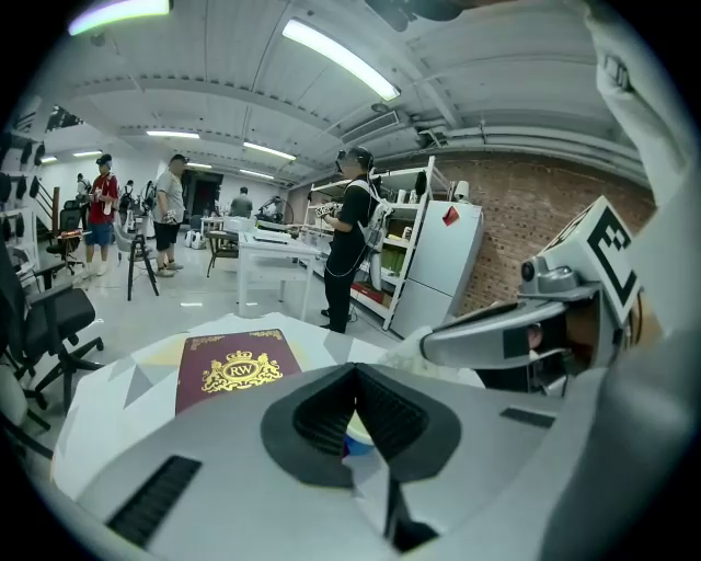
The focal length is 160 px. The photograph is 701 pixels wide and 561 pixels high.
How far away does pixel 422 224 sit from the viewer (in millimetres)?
1594

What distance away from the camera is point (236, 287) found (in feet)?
6.547

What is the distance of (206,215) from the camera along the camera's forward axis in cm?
376.7

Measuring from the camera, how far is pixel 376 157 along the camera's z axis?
2.656 metres

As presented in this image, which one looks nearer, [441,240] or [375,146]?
[441,240]

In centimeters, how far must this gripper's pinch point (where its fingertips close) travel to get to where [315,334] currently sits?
27.2

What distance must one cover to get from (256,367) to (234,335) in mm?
76

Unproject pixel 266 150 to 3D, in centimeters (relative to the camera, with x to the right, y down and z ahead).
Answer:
(-186.1, -290.3, 284.5)

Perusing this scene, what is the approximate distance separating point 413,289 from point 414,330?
435mm

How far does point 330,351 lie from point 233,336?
179 millimetres

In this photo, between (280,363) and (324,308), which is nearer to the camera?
(280,363)

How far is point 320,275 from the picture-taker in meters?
3.437

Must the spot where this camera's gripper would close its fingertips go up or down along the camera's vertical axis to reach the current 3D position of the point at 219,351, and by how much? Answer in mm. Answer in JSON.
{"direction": "down", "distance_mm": 42}

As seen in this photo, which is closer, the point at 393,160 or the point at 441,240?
the point at 441,240

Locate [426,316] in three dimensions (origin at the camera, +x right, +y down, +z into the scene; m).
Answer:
(0.759, 0.345, 1.558)

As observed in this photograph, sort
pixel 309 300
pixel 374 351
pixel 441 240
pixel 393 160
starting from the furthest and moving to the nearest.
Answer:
pixel 393 160, pixel 309 300, pixel 441 240, pixel 374 351

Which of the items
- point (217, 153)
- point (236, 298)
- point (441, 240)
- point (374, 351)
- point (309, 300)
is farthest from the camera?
point (217, 153)

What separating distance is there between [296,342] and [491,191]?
2.410 metres

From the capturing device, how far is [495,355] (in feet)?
0.260

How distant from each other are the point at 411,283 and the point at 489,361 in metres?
1.696

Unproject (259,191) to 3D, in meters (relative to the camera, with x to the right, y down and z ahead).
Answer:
(-3.127, -3.090, 4.784)

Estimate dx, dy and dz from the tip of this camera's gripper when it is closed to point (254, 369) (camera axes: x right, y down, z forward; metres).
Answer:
(-0.130, 0.058, 0.068)

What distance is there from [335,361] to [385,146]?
3.099 m

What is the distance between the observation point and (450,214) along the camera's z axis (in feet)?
4.389

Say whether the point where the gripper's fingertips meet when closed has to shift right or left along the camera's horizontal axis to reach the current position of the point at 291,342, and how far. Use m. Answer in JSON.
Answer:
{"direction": "left", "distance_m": 0.129}

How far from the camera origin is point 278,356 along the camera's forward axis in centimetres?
21.1

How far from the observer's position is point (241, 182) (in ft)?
15.217
